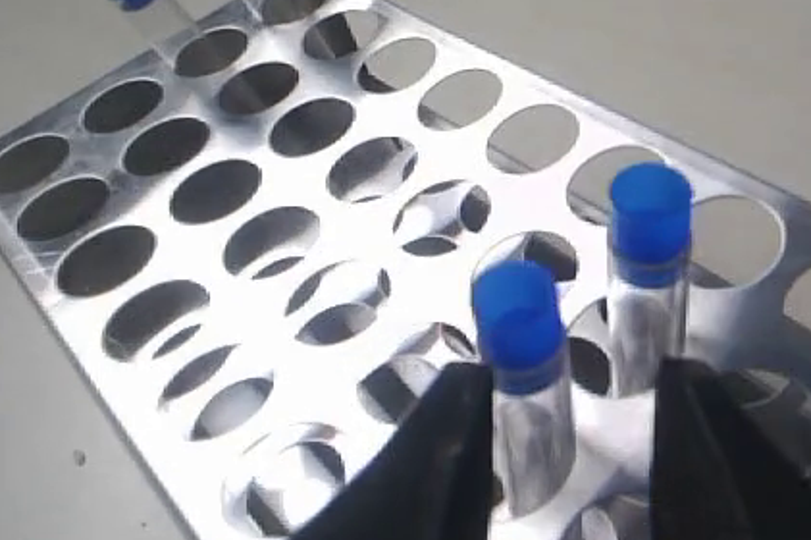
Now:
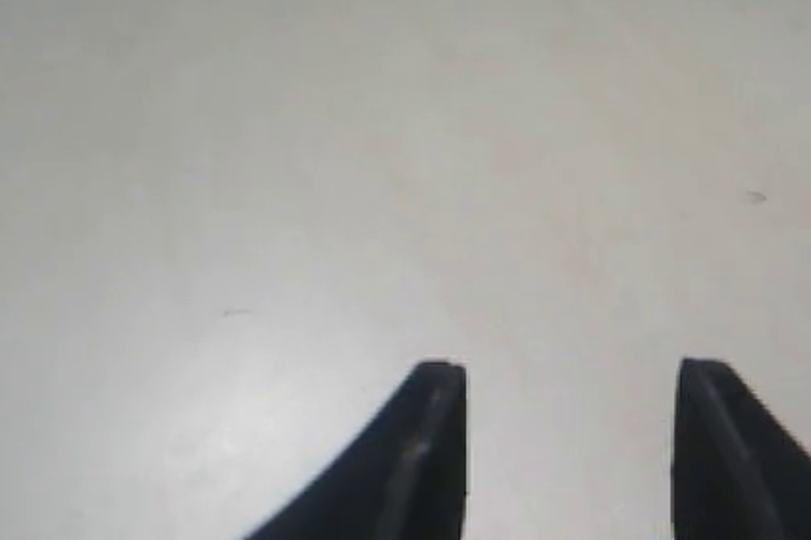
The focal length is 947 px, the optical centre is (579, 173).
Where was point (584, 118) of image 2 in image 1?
out of view
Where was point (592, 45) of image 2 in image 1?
out of view
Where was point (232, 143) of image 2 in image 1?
out of view
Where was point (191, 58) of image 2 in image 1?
out of view
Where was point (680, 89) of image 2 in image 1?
out of view
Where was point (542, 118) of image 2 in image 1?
out of view
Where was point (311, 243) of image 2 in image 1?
[44, 82]
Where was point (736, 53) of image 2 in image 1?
out of view
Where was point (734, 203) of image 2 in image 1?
out of view
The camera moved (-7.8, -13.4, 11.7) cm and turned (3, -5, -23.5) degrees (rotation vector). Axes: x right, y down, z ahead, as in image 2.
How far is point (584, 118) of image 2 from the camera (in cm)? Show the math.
Same point in image 1: out of view, so can't triangulate
Depth ≈ 43.2 cm
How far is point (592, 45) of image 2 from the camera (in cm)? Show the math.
Same point in image 1: out of view, so can't triangulate
Depth ≈ 48.5 cm
